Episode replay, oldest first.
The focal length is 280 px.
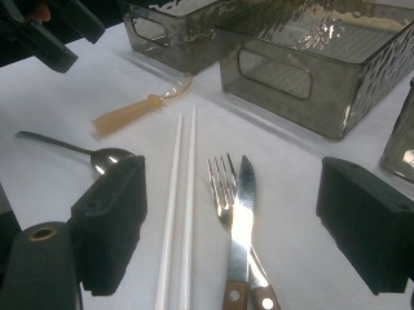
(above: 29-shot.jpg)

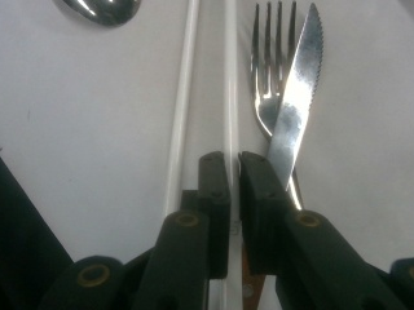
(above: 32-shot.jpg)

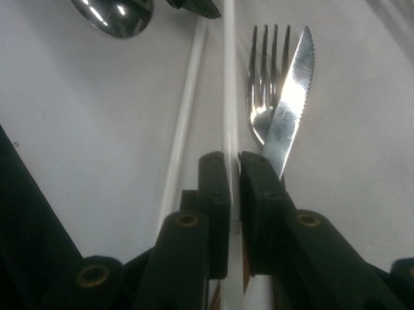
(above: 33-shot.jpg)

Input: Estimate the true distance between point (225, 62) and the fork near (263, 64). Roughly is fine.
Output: about 2 centimetres
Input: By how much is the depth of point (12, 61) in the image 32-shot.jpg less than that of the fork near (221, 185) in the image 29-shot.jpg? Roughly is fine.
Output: 9 centimetres
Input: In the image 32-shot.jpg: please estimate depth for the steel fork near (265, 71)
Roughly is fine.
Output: about 15 centimetres
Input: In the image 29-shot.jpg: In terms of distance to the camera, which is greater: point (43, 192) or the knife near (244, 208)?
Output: point (43, 192)
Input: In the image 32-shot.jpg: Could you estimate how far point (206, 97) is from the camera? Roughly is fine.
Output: about 15 centimetres
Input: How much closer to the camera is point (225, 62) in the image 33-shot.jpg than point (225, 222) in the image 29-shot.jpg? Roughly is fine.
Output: 5 centimetres
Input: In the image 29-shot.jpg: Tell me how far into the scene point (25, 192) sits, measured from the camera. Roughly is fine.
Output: about 25 centimetres
